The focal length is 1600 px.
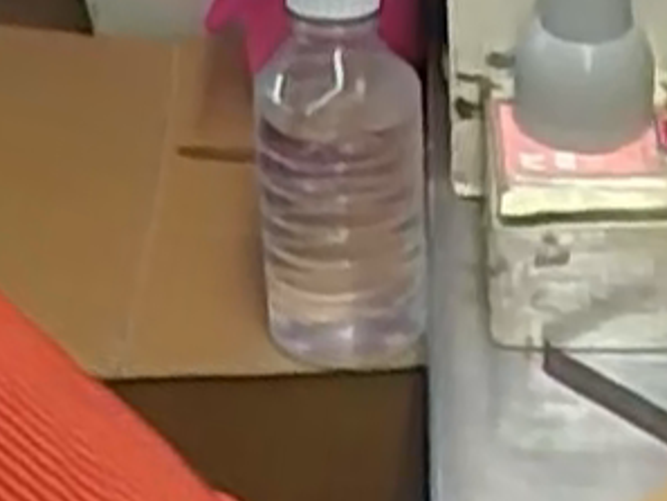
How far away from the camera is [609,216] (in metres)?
0.750

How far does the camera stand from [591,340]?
792mm

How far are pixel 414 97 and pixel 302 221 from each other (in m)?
0.092

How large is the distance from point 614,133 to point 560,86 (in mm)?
36

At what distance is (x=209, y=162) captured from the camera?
3.566 ft

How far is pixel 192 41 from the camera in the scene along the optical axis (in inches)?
44.07

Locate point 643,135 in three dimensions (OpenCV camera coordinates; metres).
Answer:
(0.152, -0.056, 0.775)

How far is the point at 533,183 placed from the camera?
2.513ft

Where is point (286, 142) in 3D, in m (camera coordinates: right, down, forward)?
(-0.025, -0.058, 0.855)

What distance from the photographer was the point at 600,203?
759 millimetres

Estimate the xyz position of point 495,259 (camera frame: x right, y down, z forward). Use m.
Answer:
(0.078, 0.004, 0.763)

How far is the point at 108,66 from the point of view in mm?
1136

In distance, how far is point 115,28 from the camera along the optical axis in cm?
118.4

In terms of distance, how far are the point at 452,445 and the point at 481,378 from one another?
0.045 m

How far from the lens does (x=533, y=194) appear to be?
29.95 inches

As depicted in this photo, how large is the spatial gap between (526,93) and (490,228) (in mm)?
86
